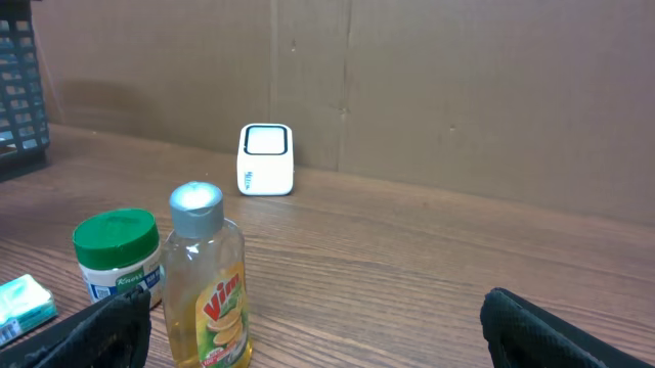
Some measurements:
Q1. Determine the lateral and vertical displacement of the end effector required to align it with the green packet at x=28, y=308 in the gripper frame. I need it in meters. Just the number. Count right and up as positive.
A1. (-0.259, -0.148)

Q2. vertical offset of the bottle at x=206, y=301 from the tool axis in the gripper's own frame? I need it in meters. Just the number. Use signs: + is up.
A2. -0.091

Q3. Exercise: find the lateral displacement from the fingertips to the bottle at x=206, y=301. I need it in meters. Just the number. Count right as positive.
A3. -0.079

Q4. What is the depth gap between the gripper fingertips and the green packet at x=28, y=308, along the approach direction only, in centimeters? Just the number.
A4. 14.2

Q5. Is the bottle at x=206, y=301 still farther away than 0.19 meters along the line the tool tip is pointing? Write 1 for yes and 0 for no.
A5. 0

